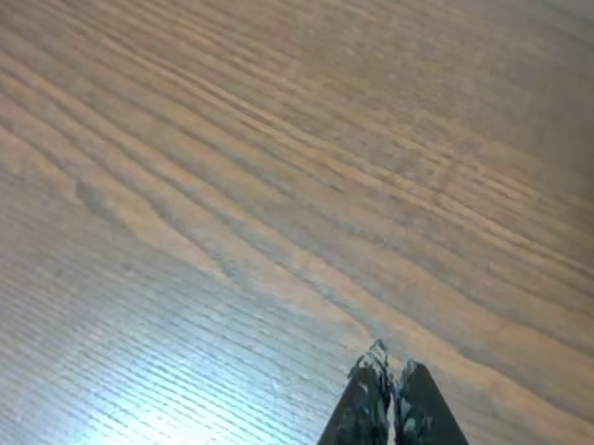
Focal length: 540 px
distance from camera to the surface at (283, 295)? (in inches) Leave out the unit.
11.1
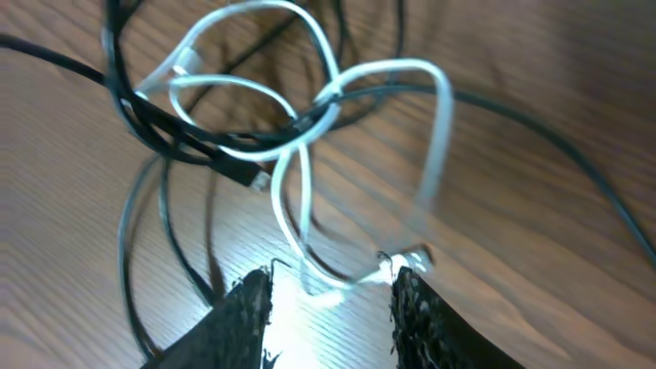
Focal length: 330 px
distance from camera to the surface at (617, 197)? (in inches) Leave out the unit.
6.7
